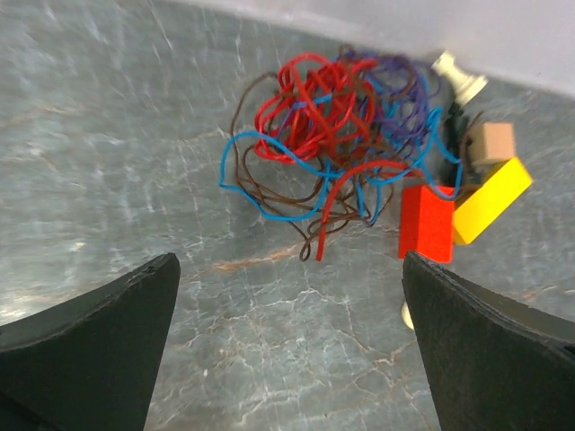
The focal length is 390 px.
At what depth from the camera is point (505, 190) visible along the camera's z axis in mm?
280

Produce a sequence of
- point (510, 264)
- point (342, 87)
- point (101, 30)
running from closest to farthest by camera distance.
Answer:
1. point (342, 87)
2. point (101, 30)
3. point (510, 264)

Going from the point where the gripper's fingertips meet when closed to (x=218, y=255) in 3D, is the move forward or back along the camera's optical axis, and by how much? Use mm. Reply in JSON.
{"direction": "forward", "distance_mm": 95}

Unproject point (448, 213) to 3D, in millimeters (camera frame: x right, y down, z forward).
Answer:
(106, -1, 254)

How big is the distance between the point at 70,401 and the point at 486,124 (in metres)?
0.28

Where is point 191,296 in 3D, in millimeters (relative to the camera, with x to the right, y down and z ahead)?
(-59, 50, 239)

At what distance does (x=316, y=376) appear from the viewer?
25.4 centimetres

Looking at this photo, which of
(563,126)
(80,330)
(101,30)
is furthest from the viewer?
(563,126)

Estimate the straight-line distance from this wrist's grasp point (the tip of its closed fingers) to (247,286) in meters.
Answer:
0.10

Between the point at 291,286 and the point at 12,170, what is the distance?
178 millimetres

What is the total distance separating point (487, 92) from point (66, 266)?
1.048 ft

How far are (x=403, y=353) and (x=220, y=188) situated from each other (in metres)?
0.17

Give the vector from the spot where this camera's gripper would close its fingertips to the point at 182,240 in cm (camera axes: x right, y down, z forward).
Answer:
(-6.5, -0.2, 9.1)

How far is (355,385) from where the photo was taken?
0.26 metres

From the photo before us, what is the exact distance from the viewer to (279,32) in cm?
26.3

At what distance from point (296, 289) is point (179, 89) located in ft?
0.49

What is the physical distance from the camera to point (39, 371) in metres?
0.07

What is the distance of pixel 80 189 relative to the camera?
8.98 inches

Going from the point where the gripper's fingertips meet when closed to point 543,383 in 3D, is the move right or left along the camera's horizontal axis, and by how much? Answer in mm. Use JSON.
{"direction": "right", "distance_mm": 44}

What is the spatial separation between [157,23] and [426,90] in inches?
7.44

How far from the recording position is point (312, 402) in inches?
9.93

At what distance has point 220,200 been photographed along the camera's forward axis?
247 millimetres

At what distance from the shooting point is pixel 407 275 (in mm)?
146

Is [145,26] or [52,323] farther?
[145,26]

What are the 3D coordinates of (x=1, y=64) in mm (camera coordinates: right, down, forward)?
(-164, -87, 223)
